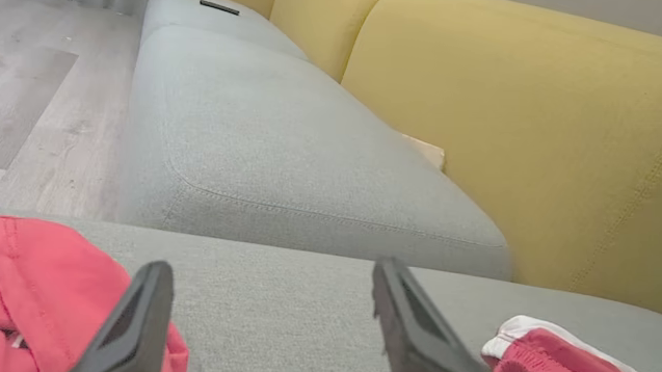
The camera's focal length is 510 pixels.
farthest of the yellow-backed grey sofa at pixel 279,144 and pixel 199,286: yellow-backed grey sofa at pixel 279,144
3D distance between pixel 199,286 and the yellow-backed grey sofa at pixel 279,144 (m): 0.41
spatial distance pixel 365,56 to pixel 58,2 (m): 2.35
pixel 365,56 depth estimate (m): 1.57
